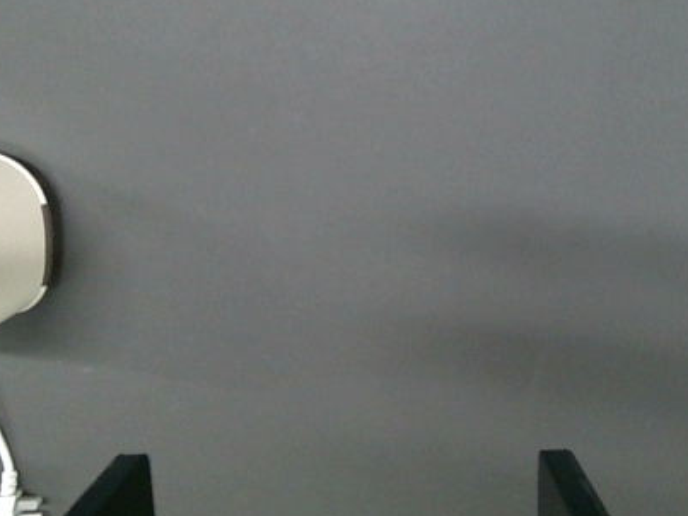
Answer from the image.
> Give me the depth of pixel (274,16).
It's about 47.3 centimetres away.
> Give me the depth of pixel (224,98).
It's about 49.7 centimetres away.
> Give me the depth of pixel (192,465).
It's about 60.5 centimetres away.
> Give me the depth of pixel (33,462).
It's about 63.2 centimetres away.
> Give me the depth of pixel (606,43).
It's about 44.1 centimetres away.
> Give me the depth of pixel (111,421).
It's about 60.4 centimetres away.
